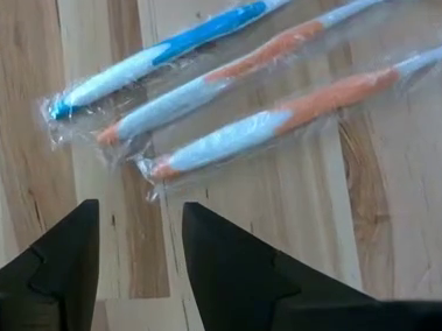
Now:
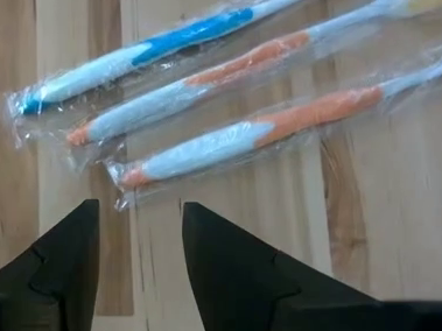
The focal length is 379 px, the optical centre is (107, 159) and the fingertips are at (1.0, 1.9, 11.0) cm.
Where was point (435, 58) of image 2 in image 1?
out of view
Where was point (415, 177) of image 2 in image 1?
[436, 153]
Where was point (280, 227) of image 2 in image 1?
[304, 208]
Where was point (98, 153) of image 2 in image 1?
[128, 150]
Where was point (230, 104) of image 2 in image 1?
[249, 95]
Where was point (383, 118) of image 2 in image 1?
[401, 97]
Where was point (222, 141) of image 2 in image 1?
[242, 131]
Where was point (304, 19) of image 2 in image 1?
[318, 7]
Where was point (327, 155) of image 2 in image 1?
[346, 137]
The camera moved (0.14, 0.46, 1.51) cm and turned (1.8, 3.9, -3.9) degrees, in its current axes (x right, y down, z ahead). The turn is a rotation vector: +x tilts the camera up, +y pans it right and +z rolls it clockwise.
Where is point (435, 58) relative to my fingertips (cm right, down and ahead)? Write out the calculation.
Match in image 1: out of view, so can't triangulate
Depth by eye ~ 16.8 cm
Right of the camera ~ 14.7 cm
Down from the camera ~ -4.5 cm
Offset = (right, down, depth) - fingertips = (14.7, -4.5, 16.8) - (1.0, 1.9, 11.0) = (13.7, -6.4, 5.8) cm
Between the fingers? no
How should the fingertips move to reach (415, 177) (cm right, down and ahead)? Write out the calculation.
Match in image 1: (436, 153)
Lens distortion: small
Corrected for the turn = (436, 153) rotated by (-1.8, -3.9, 3.9) degrees = (393, 185)
Disparity in x = 393 - 415 = -22 px
Pixels from centre = 393 - 107 = 286 px
Depth = (focal length * move right - pixels from centre * move ahead) / disparity = (379 * 0.14 - 286 * 1.51) / (-22) = (53.06 - 431.86) / (-22) = -378.8 / (-22) = 17.2 cm
Right of the camera ~ 14.2 cm
Down from the camera ~ 0.8 cm
Offset = (right, down, depth) - fingertips = (14.2, 0.8, 17.2) - (1.0, 1.9, 11.0) = (13.2, -1.1, 6.2) cm
Between the fingers? no
